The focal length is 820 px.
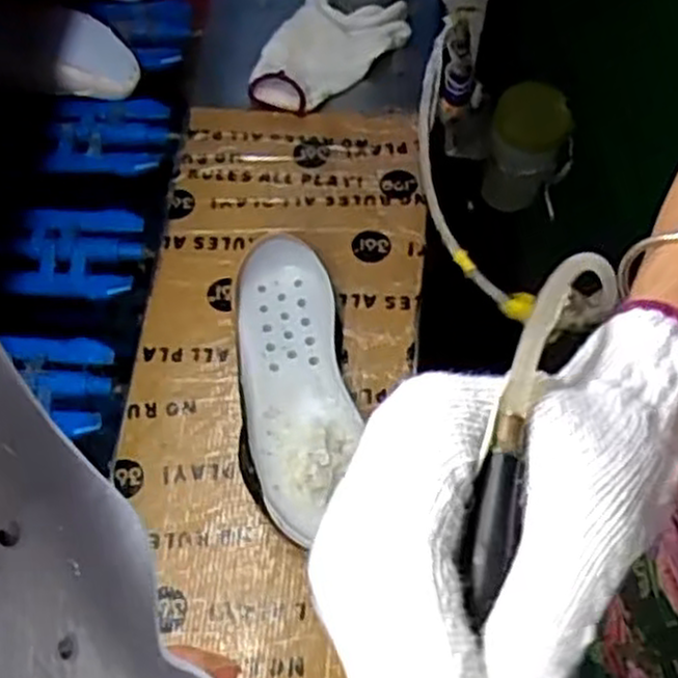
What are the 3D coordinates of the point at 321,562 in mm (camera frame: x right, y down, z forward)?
(-5, 62, 225)

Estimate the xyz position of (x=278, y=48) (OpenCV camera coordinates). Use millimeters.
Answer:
(-54, -258, 743)

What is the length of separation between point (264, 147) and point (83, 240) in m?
0.186

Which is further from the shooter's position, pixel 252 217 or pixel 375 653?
pixel 252 217

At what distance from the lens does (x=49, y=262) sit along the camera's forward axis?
0.747 metres

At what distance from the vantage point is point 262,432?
627 millimetres

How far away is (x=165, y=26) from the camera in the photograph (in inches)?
32.52

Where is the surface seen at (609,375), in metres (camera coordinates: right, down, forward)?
(0.083, 0.011, 0.257)

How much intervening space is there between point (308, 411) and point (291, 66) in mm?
320

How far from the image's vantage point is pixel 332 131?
2.486 ft

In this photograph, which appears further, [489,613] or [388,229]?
[388,229]

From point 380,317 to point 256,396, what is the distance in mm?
128

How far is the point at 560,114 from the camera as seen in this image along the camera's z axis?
0.820 metres

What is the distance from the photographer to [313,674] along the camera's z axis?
56.2 cm

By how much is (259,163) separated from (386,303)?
0.176 m

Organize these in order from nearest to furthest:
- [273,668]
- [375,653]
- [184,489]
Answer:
[375,653]
[273,668]
[184,489]

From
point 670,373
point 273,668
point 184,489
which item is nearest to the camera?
point 670,373

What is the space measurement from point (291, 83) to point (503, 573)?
619 mm

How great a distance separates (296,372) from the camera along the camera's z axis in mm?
649

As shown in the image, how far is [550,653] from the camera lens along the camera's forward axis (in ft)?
0.639

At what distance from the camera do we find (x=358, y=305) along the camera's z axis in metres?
0.698

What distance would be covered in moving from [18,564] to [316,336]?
0.500 meters

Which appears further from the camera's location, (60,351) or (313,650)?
(60,351)
